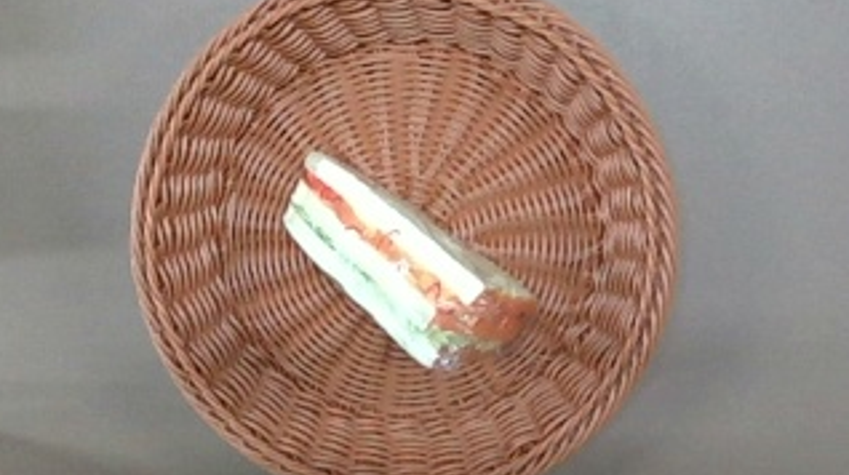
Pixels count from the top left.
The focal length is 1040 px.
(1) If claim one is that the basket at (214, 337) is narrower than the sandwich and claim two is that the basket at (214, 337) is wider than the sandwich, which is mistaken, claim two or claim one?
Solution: claim one
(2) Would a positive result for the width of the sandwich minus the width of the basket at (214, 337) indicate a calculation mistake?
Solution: yes
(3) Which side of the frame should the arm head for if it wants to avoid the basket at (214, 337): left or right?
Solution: right
